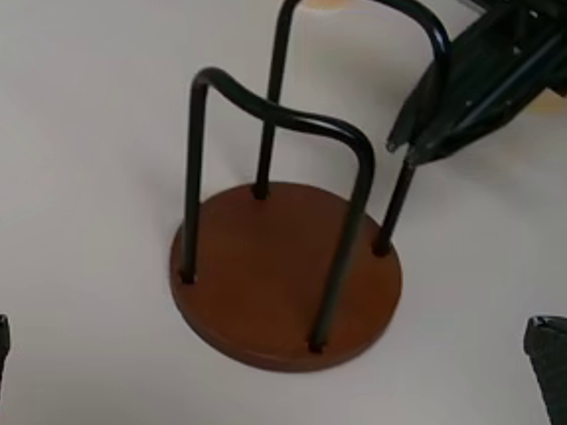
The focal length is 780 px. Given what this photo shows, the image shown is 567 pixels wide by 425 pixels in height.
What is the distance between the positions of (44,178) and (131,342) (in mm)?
104

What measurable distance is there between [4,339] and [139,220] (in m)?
0.265

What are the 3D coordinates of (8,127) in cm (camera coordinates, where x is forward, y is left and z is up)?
(39.0, 14.0, 4.4)

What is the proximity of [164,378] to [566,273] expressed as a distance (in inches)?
8.04

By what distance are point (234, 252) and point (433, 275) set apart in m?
0.095

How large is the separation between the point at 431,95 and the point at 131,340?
15.2 cm

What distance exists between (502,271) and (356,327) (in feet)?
0.306

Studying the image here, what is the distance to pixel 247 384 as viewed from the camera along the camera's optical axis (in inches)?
12.22

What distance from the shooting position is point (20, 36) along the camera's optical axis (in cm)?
44.9

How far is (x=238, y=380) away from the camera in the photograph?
311 mm

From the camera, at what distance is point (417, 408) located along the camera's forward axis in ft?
1.049

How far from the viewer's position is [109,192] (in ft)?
1.213

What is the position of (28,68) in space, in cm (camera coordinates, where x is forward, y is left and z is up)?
(42.9, 14.2, 8.1)

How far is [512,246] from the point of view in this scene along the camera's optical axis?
39.8 centimetres

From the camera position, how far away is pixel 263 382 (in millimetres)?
313

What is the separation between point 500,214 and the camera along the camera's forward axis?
413 mm

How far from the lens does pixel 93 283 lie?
33.0 cm

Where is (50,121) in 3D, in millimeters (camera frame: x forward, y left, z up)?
(399, 121, 47)

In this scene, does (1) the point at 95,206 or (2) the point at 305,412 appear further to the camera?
(1) the point at 95,206

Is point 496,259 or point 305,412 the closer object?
point 305,412
